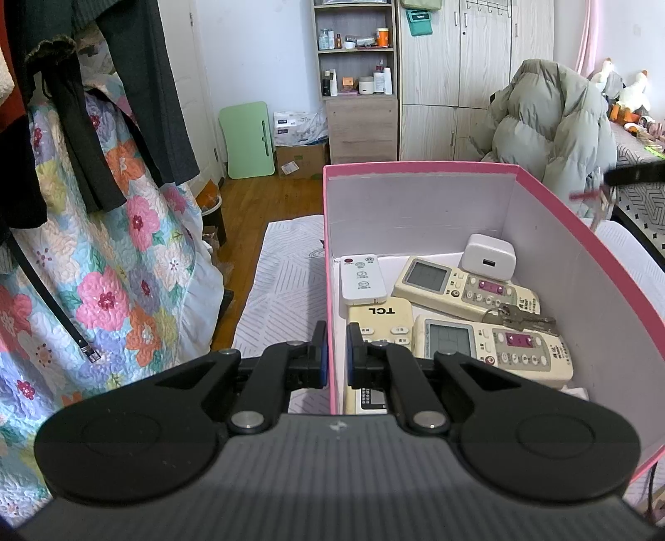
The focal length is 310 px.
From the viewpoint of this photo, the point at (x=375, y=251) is 32.5 centimeters away.
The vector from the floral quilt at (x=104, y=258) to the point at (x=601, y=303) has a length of 81.4 centimeters.
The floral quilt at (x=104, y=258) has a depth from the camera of 55.5 centimeters.
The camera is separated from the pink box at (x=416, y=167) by 26.9 centimeters.
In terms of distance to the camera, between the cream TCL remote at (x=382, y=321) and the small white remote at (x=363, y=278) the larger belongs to the small white remote.
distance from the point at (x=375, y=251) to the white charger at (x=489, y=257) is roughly 11.8 centimeters
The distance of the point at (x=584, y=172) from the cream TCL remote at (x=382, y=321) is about 81.0 centimeters.
